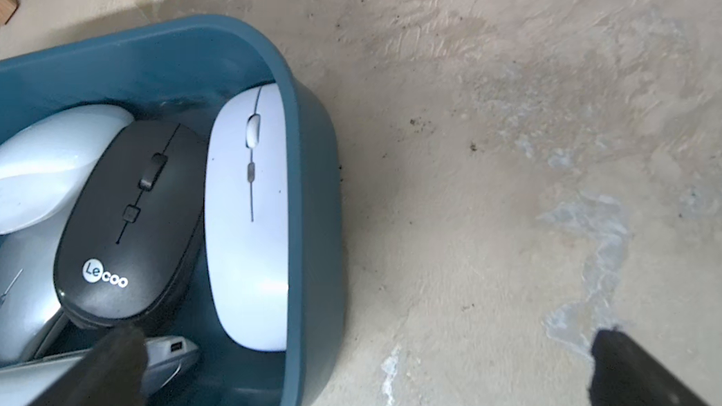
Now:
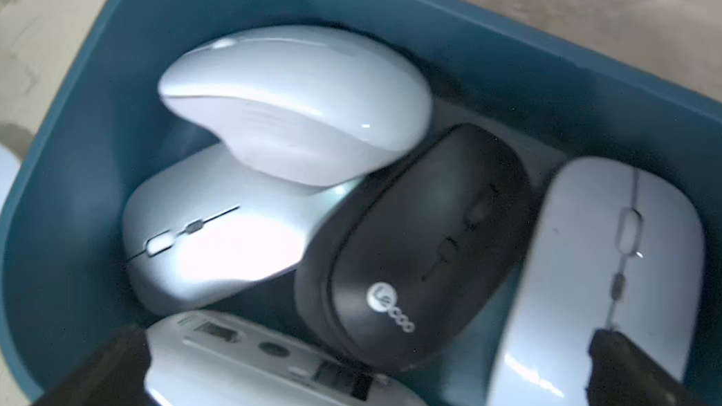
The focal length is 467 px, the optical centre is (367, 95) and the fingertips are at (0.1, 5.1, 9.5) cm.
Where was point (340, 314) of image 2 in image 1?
[71, 299]
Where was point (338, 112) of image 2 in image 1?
[36, 162]
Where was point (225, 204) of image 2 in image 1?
[14, 274]
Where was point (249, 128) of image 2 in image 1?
out of view
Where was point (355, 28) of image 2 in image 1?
[70, 104]
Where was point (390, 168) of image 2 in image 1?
[87, 179]
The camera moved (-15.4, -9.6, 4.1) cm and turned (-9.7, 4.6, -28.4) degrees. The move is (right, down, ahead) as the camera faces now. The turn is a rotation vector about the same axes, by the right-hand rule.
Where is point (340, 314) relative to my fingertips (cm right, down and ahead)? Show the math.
In image 1: (71, 299)
Lens distortion: small
Corrected for the turn = (71, 299) rotated by (9.7, -4.6, 28.4) degrees = (-18, 48)
Shift in x = -18 - 340 = -358 px
Pixels from centre = -18 - 367 = -385 px
Depth = (focal length * move right - pixels from centre * move ahead) / shift = (467 * (-15.4) - (-385) * 4.1) / (-358) = (-7191.8 - (-1578.5)) / (-358) = -5613.3 / (-358) = 15.7 cm
Right of the camera ≈ -0.9 cm
Down from the camera ≈ 6.9 cm
Offset = (right, down, depth) - fingertips = (-0.9, 6.9, 15.7) - (0.1, 5.1, 9.5) = (-1.0, 1.8, 6.2) cm
Would closing now pinch that exact spot? no
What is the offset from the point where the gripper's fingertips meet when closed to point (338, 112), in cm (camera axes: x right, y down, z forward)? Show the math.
In image 1: (36, 162)
Lens distortion: small
Corrected for the turn = (36, 162) rotated by (9.7, -4.6, 28.4) degrees = (-1, -102)
Shift in x = -1 - 338 = -339 px
Pixels from centre = -1 - 367 = -368 px
Depth = (focal length * move right - pixels from centre * move ahead) / shift = (467 * (-15.4) - (-368) * 4.1) / (-339) = (-7191.8 - (-1508.8)) / (-339) = -5683 / (-339) = 16.8 cm
Right of the camera = (x - centre x) * depth / focal length = (338 - 367) * 16.8 / 467 = -1.0 cm
Down from the camera = (y - centre y) * depth / focal length = (112 - 95) * 16.8 / 467 = 0.6 cm
Offset = (right, down, depth) - fingertips = (-1.0, 0.6, 16.8) - (0.1, 5.1, 9.5) = (-1.1, -4.5, 7.3) cm
Would closing now pinch that exact spot? no
